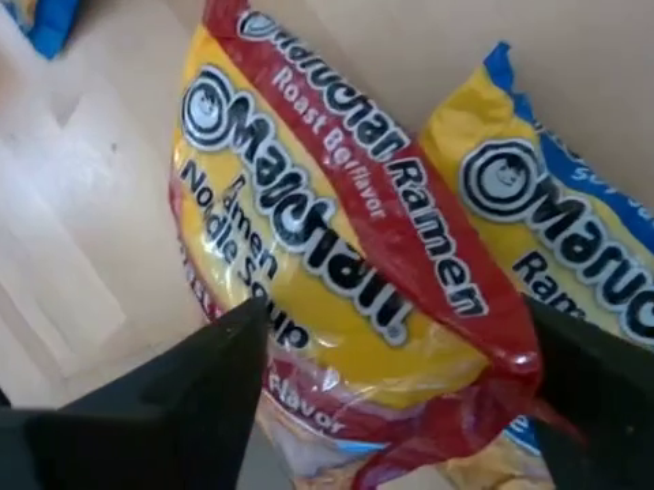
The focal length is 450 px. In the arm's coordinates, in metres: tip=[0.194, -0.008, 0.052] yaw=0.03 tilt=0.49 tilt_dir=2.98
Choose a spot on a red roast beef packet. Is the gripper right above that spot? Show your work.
Red roast beef packet: at (352, 300)
Going straight down, the gripper lands at: (382, 321)
Error right in the image ≈ -0.002 m
Error up in the image ≈ 0.010 m
Image right, in the arm's axes = (cos(yaw), sin(yaw)) = (cos(0.03), sin(0.03)) = (1.000, 0.030)
Image up, in the arm's axes = (-sin(yaw), cos(yaw)) = (-0.030, 1.000)
Move = error right × image right + error up × image up = -0.002 × (1.000, 0.030) + 0.010 × (-0.030, 1.000) = (-0.002, 0.010) m
Goal = tip + move = (0.194, -0.008) + (-0.002, 0.010) = (0.192, 0.002) m
Length of the move = √((-0.002)² + 0.010²) = 0.010 m
Lined up (within 0.02 m)? 0.010 < 0.02, so yes
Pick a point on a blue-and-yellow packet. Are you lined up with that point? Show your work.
Blue-and-yellow packet: at (583, 272)
Going straight down, the gripper lands at: (382, 321)
Error right in the image ≈ 0.043 m
Error up in the image ≈ 0.011 m
Image right, in the arm's axes = (cos(yaw), sin(yaw)) = (cos(0.03), sin(0.03)) = (1.000, 0.030)
Image up, in the arm's axes = (-sin(yaw), cos(yaw)) = (-0.030, 1.000)
Move = error right × image right + error up × image up = 0.043 × (1.000, 0.030) + 0.011 × (-0.030, 1.000) = (0.043, 0.012) m
Goal = tip + move = (0.194, -0.008) + (0.043, 0.012) = (0.237, 0.004) m
Length of the move = √(0.043² + 0.012²) = 0.045 m
Lined up (within 0.02 m)? 0.045 ≥ 0.02, so no
